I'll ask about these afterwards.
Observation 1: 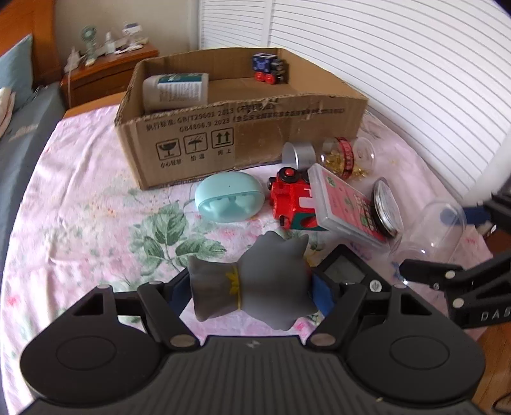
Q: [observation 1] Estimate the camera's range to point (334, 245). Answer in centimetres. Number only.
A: 19.5
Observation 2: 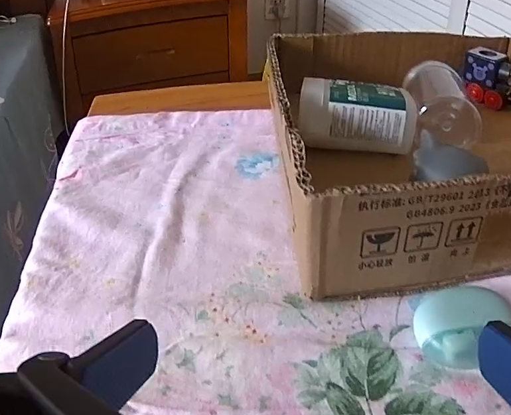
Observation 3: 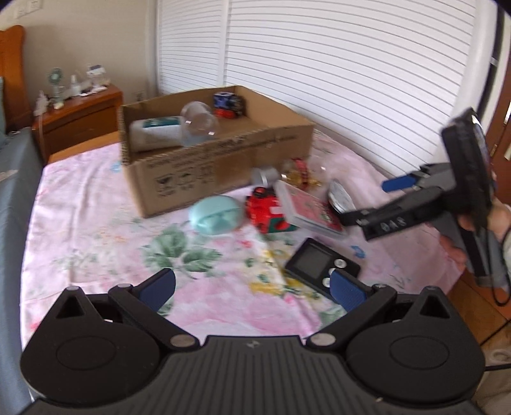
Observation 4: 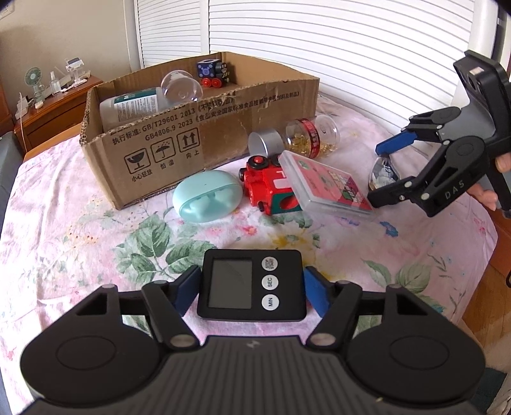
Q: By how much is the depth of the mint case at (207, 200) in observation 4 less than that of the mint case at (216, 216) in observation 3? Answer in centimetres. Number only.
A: 6.3
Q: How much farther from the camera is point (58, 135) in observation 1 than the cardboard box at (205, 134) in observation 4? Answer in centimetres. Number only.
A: 7.6
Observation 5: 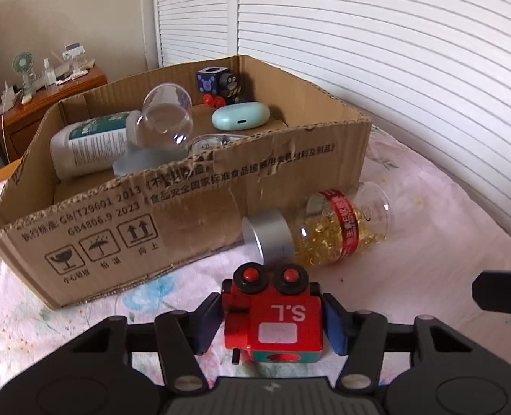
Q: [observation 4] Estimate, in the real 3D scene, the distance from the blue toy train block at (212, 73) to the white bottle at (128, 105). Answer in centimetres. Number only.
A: 18.1
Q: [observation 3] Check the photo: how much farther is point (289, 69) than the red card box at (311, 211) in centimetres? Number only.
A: 34.2
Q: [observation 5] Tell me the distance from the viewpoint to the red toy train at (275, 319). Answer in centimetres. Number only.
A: 12.5
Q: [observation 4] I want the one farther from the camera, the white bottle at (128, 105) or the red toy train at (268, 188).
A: white bottle
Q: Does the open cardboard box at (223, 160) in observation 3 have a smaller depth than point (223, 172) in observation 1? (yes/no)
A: no
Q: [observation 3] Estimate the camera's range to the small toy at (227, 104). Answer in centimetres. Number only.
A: 43.3
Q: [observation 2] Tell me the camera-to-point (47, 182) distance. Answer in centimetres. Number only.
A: 91.3
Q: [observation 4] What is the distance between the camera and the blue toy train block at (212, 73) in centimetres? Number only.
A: 35.5
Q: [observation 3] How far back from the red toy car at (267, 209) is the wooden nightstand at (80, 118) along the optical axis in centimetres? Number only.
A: 56.7
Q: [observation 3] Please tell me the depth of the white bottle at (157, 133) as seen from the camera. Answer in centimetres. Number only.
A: 31.4
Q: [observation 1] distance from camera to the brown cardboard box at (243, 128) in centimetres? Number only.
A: 20.1
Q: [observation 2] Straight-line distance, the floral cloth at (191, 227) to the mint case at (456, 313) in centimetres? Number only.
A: 18.2
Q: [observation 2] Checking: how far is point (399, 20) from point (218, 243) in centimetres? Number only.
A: 96.9
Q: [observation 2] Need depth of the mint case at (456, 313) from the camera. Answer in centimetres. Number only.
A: 23.7
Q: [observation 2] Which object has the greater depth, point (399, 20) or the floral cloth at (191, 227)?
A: point (399, 20)
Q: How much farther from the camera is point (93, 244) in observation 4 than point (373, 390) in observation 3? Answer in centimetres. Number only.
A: 13.6
